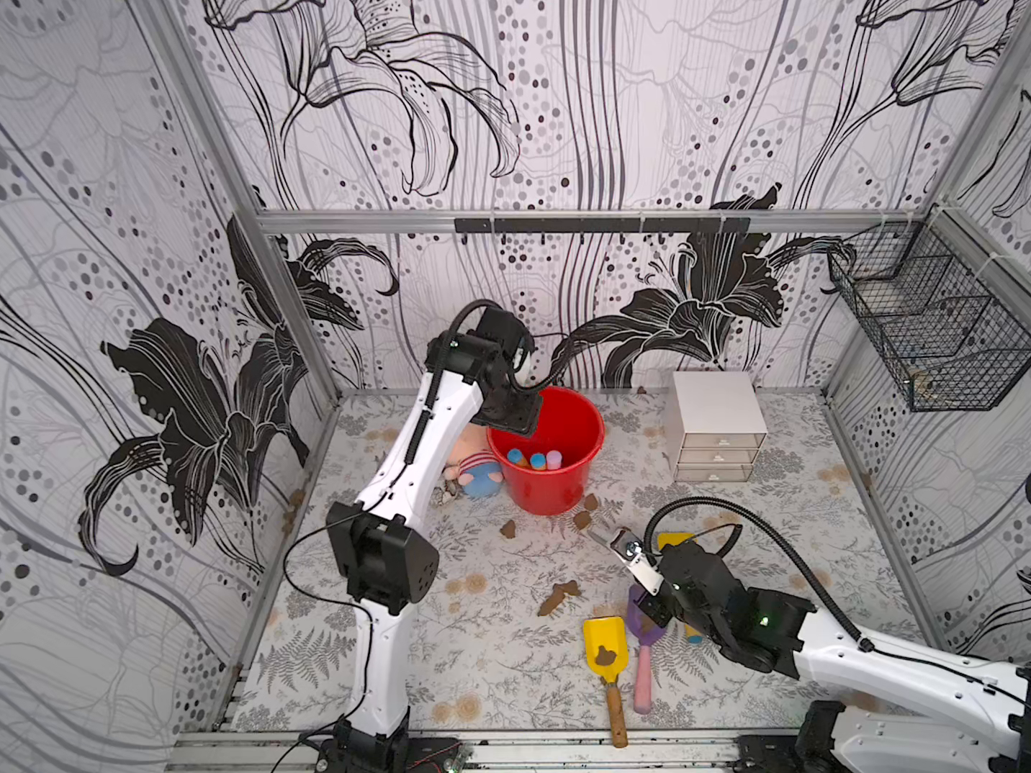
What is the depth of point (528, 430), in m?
0.77
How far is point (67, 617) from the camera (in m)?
0.60
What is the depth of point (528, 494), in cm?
100.0
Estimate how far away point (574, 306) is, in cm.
111.2
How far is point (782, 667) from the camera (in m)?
0.56
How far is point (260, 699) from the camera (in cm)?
82.0
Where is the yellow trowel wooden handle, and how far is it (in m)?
(606, 638), 0.863 m
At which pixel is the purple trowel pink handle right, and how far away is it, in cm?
(644, 630), 87.4 cm
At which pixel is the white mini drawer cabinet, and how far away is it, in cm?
(716, 428), 97.2 cm
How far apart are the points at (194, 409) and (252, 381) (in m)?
0.17
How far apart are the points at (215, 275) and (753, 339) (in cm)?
104.1
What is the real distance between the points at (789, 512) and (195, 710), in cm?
107.9
